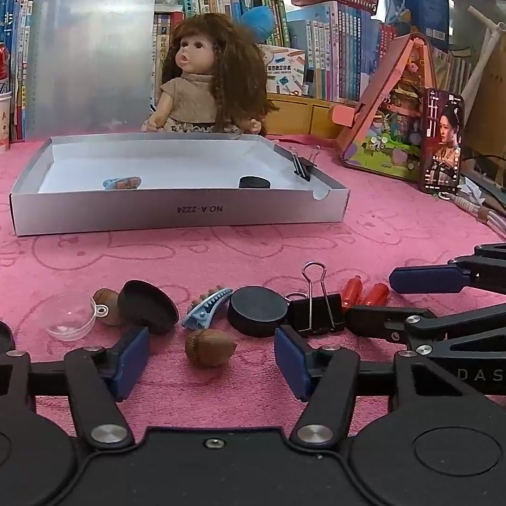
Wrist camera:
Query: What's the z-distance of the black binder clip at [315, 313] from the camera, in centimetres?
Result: around 19.2 cm
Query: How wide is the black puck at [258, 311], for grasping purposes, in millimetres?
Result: around 32 mm
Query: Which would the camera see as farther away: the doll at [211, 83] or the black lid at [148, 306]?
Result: the doll
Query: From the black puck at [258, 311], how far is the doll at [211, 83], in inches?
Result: around 17.1 in
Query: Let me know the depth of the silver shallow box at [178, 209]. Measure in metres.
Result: around 0.279 m
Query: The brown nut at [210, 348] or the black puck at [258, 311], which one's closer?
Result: the brown nut
